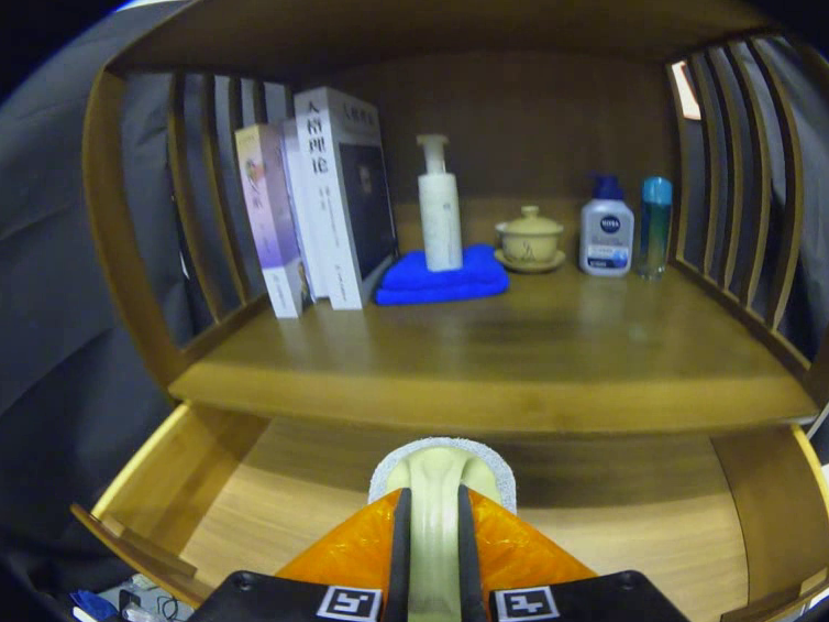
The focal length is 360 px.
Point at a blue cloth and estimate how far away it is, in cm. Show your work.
Pixel: (411, 285)
Edge pixels: (382, 281), (503, 268)
Size in the image = √((503 − 382)² + (281 − 268)²) = 122 px
True size ≈ 12.5 cm
Depth = focal length × true size ÷ size in the image = 360 × 12.5 ÷ 122 = 36.9 cm
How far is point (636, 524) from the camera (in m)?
0.227
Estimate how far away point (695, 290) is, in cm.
34.0
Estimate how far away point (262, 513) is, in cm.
26.2
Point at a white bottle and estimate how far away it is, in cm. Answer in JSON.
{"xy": [606, 217], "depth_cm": 34.2}
